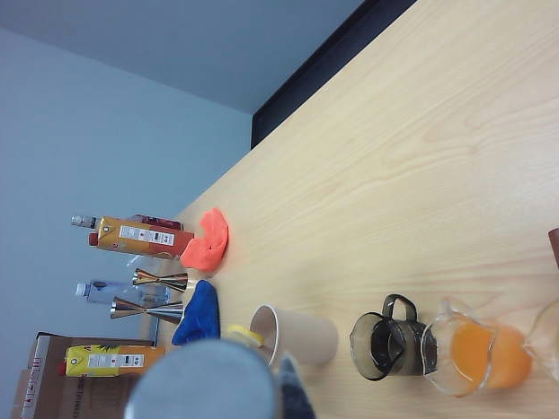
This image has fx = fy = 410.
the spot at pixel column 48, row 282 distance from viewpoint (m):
1.81
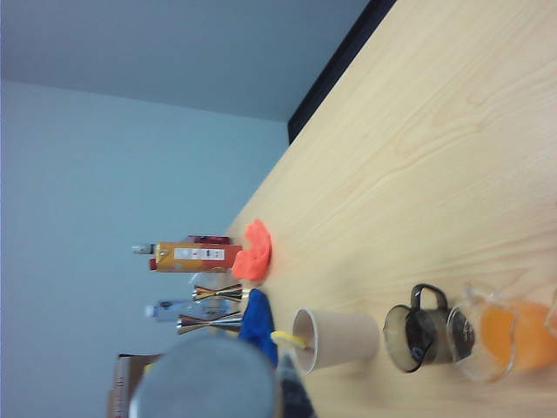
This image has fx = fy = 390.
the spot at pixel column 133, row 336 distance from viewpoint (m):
1.89
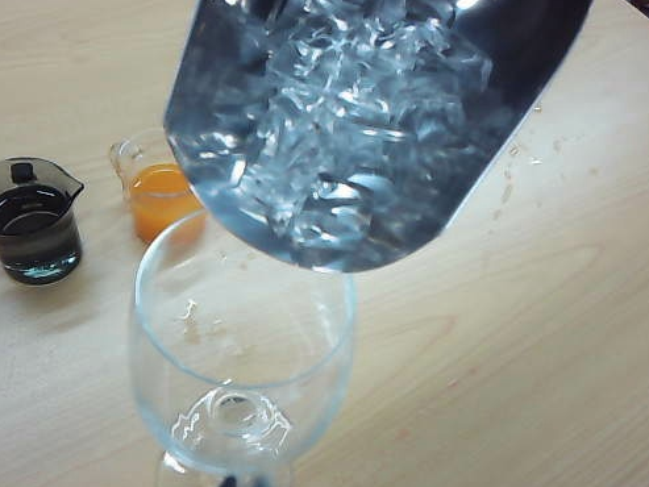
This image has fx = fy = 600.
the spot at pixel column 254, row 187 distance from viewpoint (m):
0.18
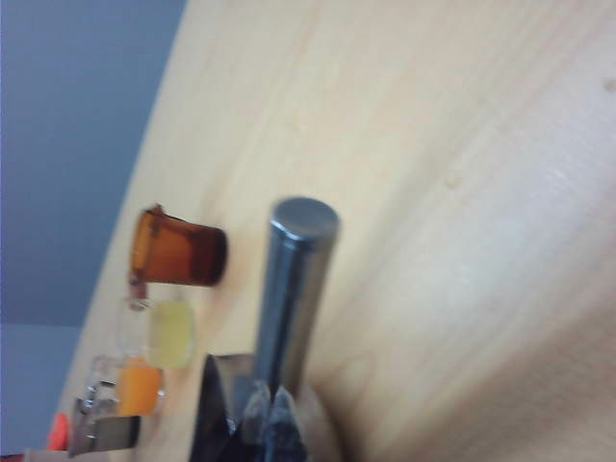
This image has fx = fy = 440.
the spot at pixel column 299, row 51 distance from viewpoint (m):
0.30
